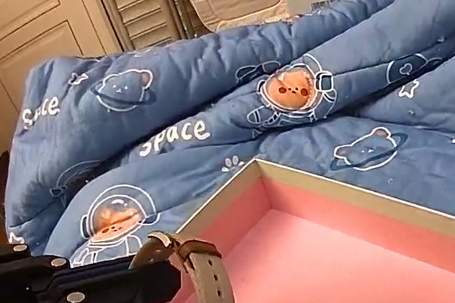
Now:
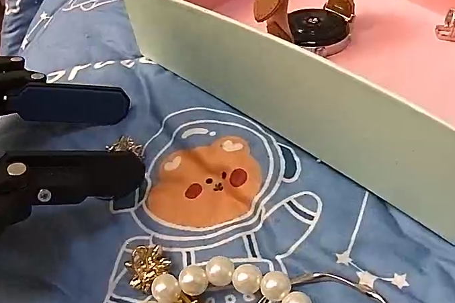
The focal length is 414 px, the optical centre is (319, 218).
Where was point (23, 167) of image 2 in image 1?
moved
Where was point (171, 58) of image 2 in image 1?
out of view
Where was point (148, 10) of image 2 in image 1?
out of view
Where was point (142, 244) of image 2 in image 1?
out of view
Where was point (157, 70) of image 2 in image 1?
out of view
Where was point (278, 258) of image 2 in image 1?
out of view
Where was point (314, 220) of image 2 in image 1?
out of view
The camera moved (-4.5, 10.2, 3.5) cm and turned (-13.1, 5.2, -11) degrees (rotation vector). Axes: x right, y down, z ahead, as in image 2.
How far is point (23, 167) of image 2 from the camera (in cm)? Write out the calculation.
In image 1: it moved, so can't triangulate
Depth ≈ 11.0 cm
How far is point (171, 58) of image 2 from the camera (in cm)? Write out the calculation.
In image 1: out of view, so can't triangulate
Depth ≈ 18.6 cm
